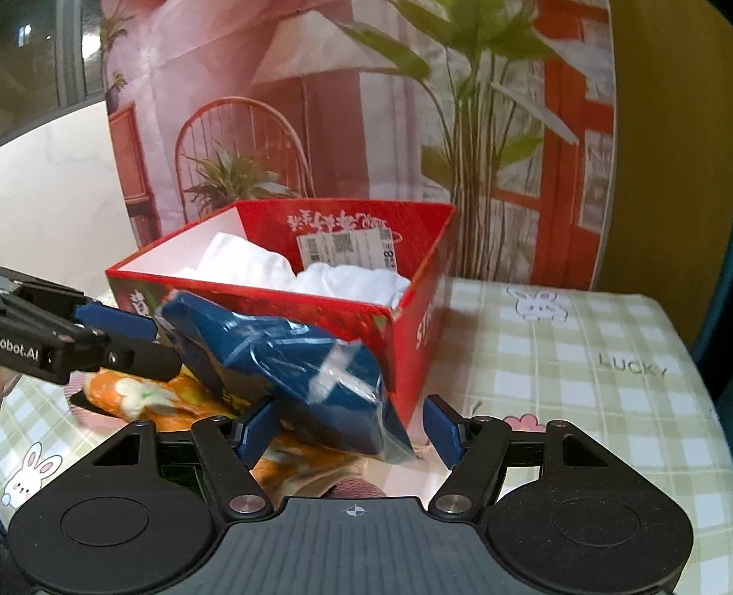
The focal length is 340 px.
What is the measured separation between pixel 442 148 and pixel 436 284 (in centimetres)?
30.9

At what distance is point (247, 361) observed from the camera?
138 mm

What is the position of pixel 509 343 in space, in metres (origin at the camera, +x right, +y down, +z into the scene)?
(0.157, 0.049, 0.358)

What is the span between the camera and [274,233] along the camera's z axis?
46.7 cm

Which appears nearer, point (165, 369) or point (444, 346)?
point (165, 369)

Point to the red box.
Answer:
[428, 297]

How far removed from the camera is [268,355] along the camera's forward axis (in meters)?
0.138

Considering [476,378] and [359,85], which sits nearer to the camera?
[476,378]

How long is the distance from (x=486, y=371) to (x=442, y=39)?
0.465 m

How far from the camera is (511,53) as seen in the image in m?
0.378

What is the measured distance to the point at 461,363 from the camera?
0.338 m

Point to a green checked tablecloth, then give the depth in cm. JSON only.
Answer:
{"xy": [578, 366], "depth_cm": 31.1}

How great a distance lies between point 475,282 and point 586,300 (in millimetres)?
172

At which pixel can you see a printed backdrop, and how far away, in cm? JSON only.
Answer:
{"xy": [320, 109], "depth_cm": 54.5}

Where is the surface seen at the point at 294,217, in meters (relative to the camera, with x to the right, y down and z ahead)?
(-0.093, -0.105, 0.445)

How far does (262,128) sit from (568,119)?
0.540 m

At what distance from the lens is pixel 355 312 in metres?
0.189

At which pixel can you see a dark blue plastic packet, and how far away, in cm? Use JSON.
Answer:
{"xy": [284, 357], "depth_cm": 13.7}

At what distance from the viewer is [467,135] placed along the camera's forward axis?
472 mm

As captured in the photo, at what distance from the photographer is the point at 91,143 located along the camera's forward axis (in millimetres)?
846

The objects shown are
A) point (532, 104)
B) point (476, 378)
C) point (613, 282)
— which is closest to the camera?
point (476, 378)
